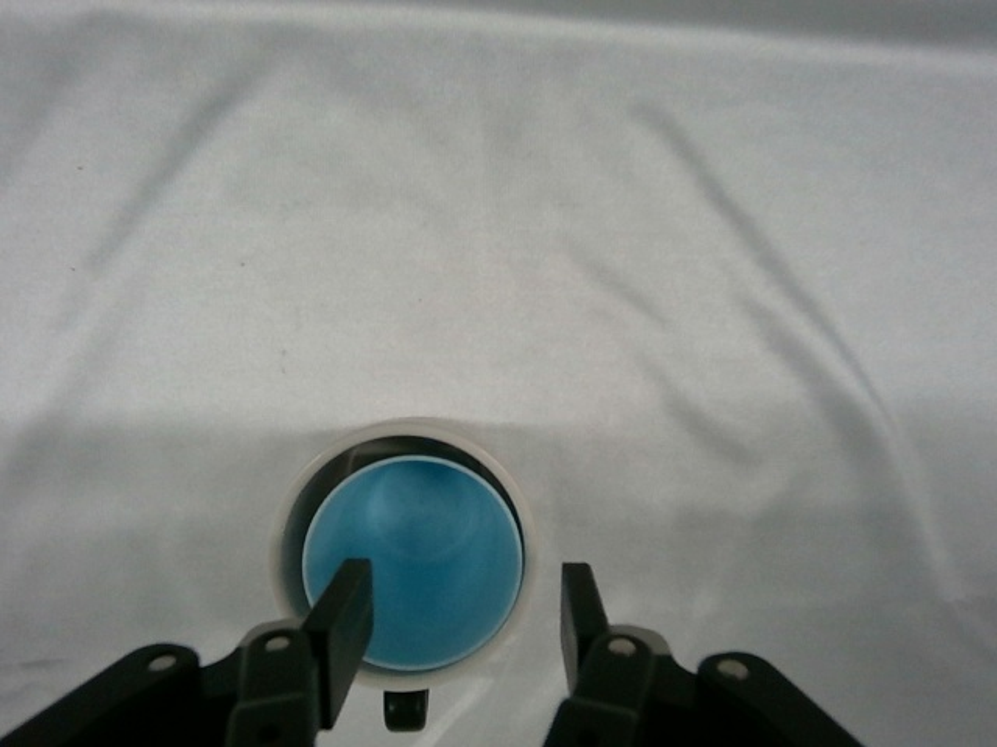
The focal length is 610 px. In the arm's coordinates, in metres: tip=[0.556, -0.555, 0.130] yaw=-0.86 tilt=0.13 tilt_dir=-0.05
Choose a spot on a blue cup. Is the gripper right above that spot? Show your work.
Blue cup: at (412, 567)
Where the gripper would land: (461, 534)
Offset right in the image: about -0.020 m
Offset up in the image: about -0.012 m
Image right, in the arm's axes = (cos(yaw), sin(yaw)) = (cos(-0.86), sin(-0.86)) = (0.652, -0.758)
Image up, in the arm's axes = (-sin(yaw), cos(yaw)) = (0.758, 0.652)
Move = offset right * image right + offset up * image up = -0.020 * (0.652, -0.758) + (-0.012) * (0.758, 0.652) = (-0.022, 0.007) m
Target = tip + move = (0.556, -0.555) + (-0.022, 0.007) = (0.534, -0.548) m
Length of the move = sqrt((-0.022)^2 + 0.007^2) = 0.023 m
Lined up (within 0.02 m)? 0.023 >= 0.02, so no
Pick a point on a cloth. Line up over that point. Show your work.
Cloth: at (623, 234)
Where the gripper would land: (461, 534)
Offset right in the image: about 0.084 m
Offset up in the image: about 0.134 m
Image right, in the arm's axes = (cos(yaw), sin(yaw)) = (cos(-0.86), sin(-0.86)) = (0.652, -0.758)
Image up, in the arm's axes = (-sin(yaw), cos(yaw)) = (0.758, 0.652)
Move = offset right * image right + offset up * image up = 0.084 * (0.652, -0.758) + 0.134 * (0.758, 0.652) = (0.156, 0.024) m
Target = tip + move = (0.556, -0.555) + (0.156, 0.024) = (0.712, -0.531) m
Length of the move = sqrt(0.156^2 + 0.024^2) = 0.158 m
Lined up before moving (within 0.02 m)? 0.158 >= 0.02, so no
